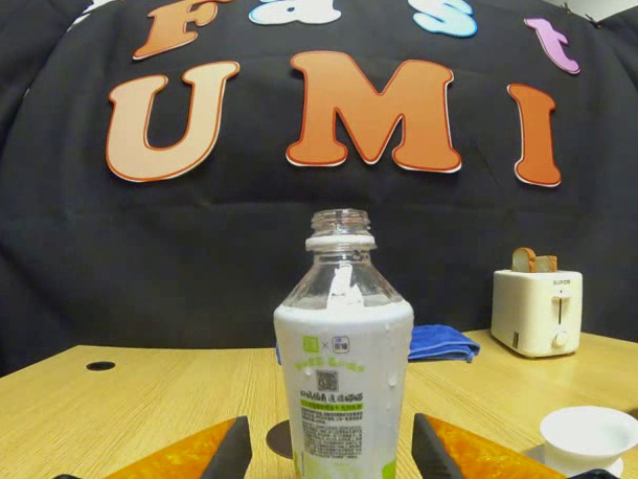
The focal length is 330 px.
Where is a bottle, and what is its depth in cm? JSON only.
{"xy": [343, 320], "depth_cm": 11.1}
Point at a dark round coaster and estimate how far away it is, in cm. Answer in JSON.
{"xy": [278, 437], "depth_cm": 30.9}
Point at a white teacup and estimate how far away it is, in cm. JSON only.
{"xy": [590, 422], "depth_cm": 17.0}
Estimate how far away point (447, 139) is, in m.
0.644
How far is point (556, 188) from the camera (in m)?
0.702
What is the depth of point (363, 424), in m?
0.115
